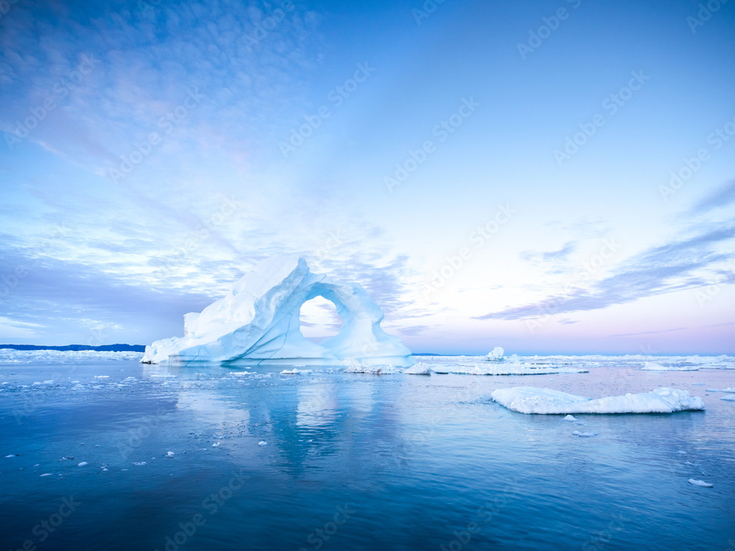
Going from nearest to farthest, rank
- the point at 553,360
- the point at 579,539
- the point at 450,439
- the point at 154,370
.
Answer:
the point at 579,539 < the point at 450,439 < the point at 154,370 < the point at 553,360

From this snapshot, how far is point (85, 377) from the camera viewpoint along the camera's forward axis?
25.2 m

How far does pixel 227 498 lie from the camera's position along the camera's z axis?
5826mm

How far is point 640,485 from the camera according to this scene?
21.3ft

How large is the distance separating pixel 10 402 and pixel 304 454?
13233 millimetres

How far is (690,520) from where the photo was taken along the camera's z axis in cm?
524

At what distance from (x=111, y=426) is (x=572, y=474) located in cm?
1127

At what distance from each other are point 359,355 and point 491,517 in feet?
121

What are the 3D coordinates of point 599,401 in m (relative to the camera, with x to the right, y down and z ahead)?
(8.38, 4.58, 13.57)

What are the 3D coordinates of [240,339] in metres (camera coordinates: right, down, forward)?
(-11.84, 6.05, 35.71)

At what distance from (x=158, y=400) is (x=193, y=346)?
19748 millimetres

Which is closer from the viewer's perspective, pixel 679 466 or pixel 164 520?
pixel 164 520

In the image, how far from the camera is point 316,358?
41.3 meters

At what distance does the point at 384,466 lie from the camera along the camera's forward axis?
745cm

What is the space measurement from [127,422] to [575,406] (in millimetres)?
14360

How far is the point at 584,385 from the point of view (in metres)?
23.0

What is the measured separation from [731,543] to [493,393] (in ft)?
42.1

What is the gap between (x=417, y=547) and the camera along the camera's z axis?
14.7ft

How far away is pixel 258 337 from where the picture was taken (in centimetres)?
3662

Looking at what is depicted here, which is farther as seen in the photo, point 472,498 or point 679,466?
point 679,466

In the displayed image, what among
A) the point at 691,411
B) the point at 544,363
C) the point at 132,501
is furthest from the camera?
the point at 544,363

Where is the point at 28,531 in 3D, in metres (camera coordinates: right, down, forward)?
(-4.13, 3.14, 4.72)

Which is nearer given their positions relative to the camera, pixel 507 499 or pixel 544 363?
pixel 507 499
